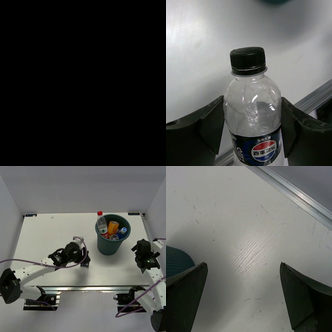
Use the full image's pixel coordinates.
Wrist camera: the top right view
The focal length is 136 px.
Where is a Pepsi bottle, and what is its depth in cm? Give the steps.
Position in the image: (253, 93)
Opposite edges: (223, 108), (281, 105)
Size in the image = √((281 - 223)² + (108 - 105)²) = 58 px
Real size ≈ 4.6 cm
Distance = focal length · real size / size in the image = 136 · 4.6 / 58 = 10.8 cm
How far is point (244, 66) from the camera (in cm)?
11.1
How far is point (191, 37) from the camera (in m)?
0.22
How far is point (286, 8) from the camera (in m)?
0.30
